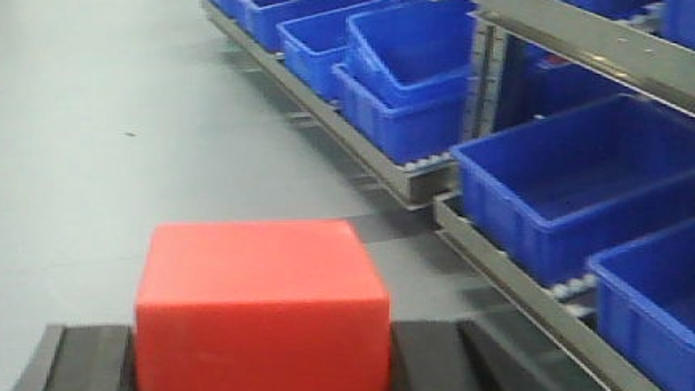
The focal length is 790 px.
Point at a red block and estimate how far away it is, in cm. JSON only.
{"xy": [265, 337], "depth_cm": 10.4}
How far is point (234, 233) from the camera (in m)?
0.12
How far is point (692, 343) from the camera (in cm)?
111.7
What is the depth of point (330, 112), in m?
2.29
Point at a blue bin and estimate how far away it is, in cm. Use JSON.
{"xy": [570, 185], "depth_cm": 170.5}
